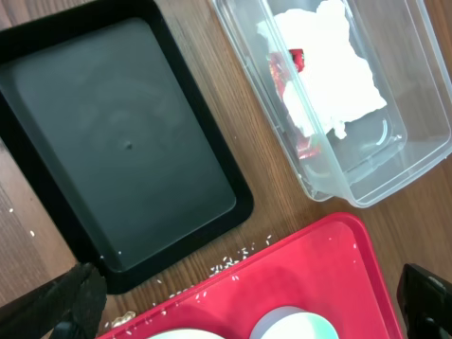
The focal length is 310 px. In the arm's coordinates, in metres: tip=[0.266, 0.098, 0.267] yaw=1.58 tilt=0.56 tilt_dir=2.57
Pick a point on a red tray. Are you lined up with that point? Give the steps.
Red tray: at (315, 274)
Going straight down, the gripper lands at: (173, 200)
Error right in the picture ≈ 0.189 m
Error up in the picture ≈ -0.105 m
Picture right, in the arm's axes = (cos(yaw), sin(yaw)) = (cos(1.58), sin(1.58)) = (-0.009, 1.000)
Picture up, in the arm's axes = (-sin(yaw), cos(yaw)) = (-1.000, -0.009)
Move = error right × picture right + error up × picture up = 0.189 × (-0.009, 1.000) + (-0.105) × (-1.000, -0.009) = (0.103, 0.190) m
Goal = tip + move = (0.266, 0.098) + (0.103, 0.190) = (0.369, 0.288) m
Distance to move = √(0.103² + 0.190²) = 0.216 m
Lined up (within 0.02 m)? 0.216 ≥ 0.02, so no
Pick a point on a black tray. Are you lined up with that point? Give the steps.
Black tray: at (79, 80)
Going straight down, the gripper lands at: (173, 200)
Error right in the picture ≈ -0.101 m
Error up in the picture ≈ 0.132 m
Picture right, in the arm's axes = (cos(yaw), sin(yaw)) = (cos(1.58), sin(1.58)) = (-0.009, 1.000)
Picture up, in the arm's axes = (-sin(yaw), cos(yaw)) = (-1.000, -0.009)
Move = error right × picture right + error up × picture up = -0.101 × (-0.009, 1.000) + 0.132 × (-1.000, -0.009) = (-0.131, -0.102) m
Goal = tip + move = (0.266, 0.098) + (-0.131, -0.102) = (0.135, -0.004) m
Distance to move = √((-0.131)² + (-0.102)²) = 0.166 m
Lined up (within 0.02 m)? 0.166 ≥ 0.02, so no
